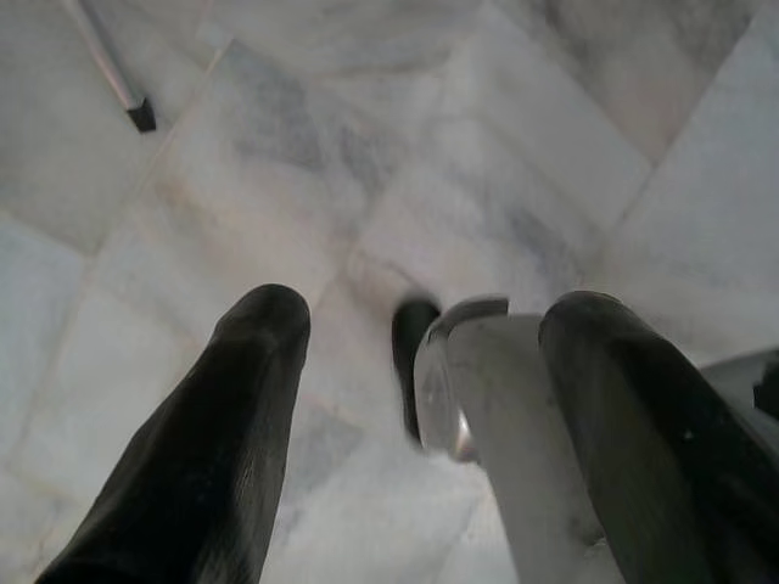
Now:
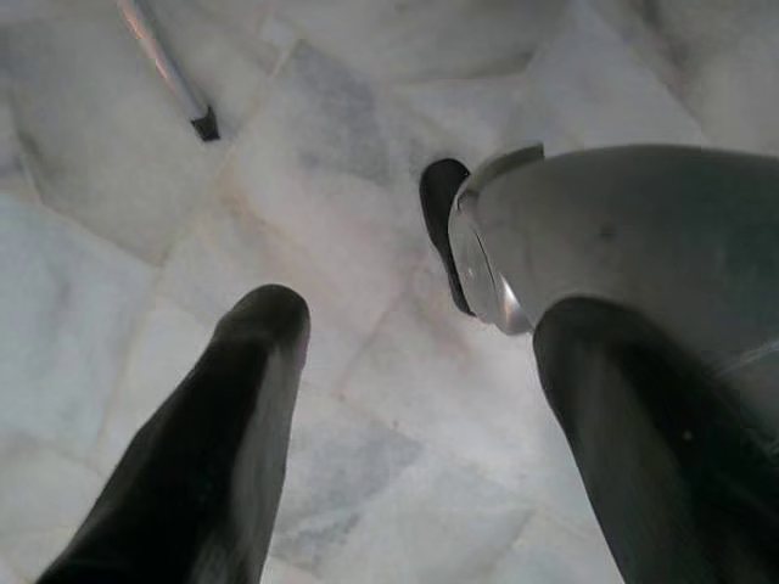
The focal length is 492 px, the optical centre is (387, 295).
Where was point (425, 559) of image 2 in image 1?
[372, 557]
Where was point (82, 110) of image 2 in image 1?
[18, 103]
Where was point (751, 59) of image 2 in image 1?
[643, 55]
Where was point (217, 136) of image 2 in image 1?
[153, 128]
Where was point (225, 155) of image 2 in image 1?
[161, 145]
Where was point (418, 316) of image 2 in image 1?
[354, 298]
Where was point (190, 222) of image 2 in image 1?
[125, 210]
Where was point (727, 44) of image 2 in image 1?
[621, 43]
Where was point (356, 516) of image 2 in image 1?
[298, 512]
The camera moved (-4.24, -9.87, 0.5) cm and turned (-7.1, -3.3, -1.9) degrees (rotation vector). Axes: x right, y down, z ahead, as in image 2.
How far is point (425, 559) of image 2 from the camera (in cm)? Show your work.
In image 1: (372, 557)
Lens distortion: small
Corrected for the turn = (372, 557) rotated by (7.1, 3.3, 1.9) degrees = (393, 483)
Shift in y = 483 − 559 = -76 px
Pixels from centre = 483 − 295 = 188 px
Depth = (focal length × move down − pixels from centre × move ahead) / shift = (492 × (-9.87) − 188 × 0.5) / (-76) = (-4856.04 − 94) / (-76) = -4950.04 / (-76) = 65.1 cm
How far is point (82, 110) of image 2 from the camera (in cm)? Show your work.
In image 1: (18, 103)
Lens distortion: small
Corrected for the turn = (18, 103) rotated by (7.1, 3.3, 1.9) degrees = (48, 26)
Shift in y = 26 − 110 = -84 px
Pixels from centre = 26 − 295 = -269 px
Depth = (focal length × move down − pixels from centre × move ahead) / shift = (492 × (-9.87) − (-269) × 0.5) / (-84) = (-4856.04 − (-134.5)) / (-84) = -4721.54 / (-84) = 56.2 cm
